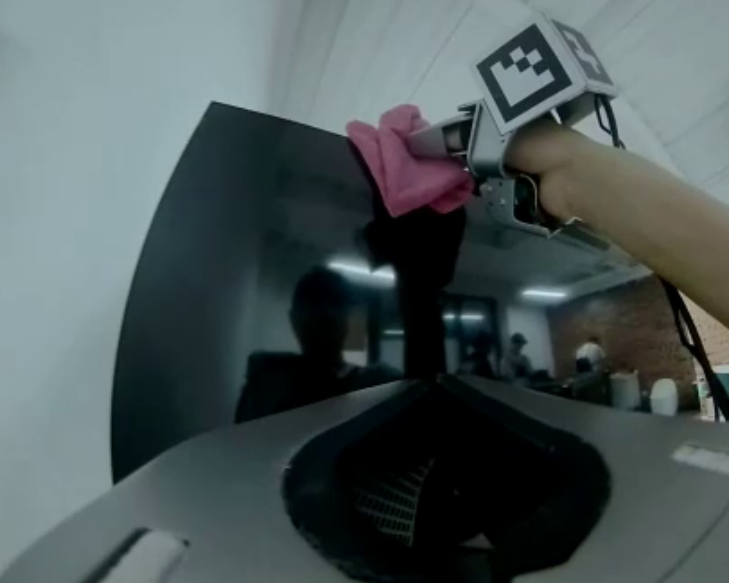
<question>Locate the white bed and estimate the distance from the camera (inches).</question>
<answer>The camera can't see the white bed from here.</answer>
